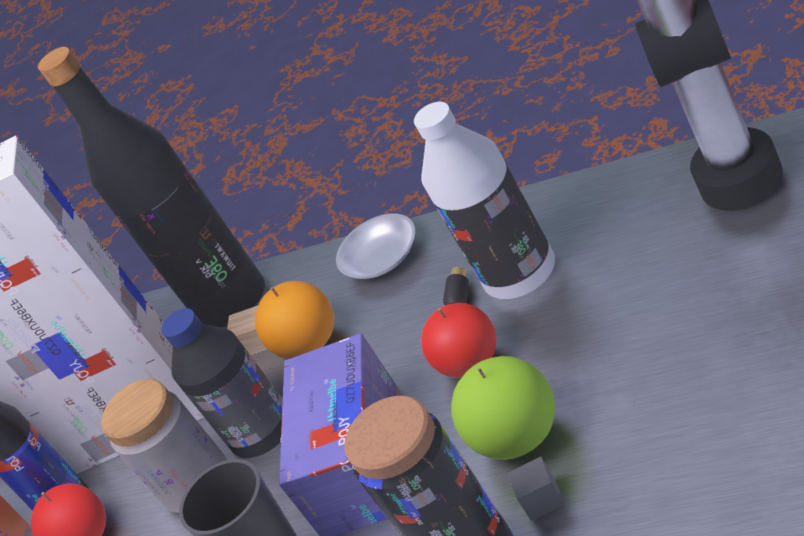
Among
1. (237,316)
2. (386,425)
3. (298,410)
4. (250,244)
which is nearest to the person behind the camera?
(386,425)

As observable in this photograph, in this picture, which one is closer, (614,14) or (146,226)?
(146,226)

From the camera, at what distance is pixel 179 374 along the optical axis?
129.2 cm

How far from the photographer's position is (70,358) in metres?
1.35

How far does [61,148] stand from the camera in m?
3.75

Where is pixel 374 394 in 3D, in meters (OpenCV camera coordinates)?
(-0.021, 0.099, 1.257)

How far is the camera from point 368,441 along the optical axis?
1.07 m

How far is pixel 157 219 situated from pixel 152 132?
0.08m

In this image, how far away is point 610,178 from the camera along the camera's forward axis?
1.40 metres

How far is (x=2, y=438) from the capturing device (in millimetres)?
1325

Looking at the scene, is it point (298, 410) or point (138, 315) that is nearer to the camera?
point (298, 410)

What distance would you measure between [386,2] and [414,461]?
2.61 m

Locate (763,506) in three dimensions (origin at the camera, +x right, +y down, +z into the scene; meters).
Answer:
(0.245, 0.161, 1.083)

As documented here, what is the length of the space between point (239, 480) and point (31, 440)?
0.24m

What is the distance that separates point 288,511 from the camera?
128.1 cm

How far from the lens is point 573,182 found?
1.41 m

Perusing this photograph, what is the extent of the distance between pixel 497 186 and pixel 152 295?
452mm

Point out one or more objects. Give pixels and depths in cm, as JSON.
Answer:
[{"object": "bottle", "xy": [157, 200], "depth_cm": 139.4}, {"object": "block", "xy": [535, 488], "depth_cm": 114.6}]
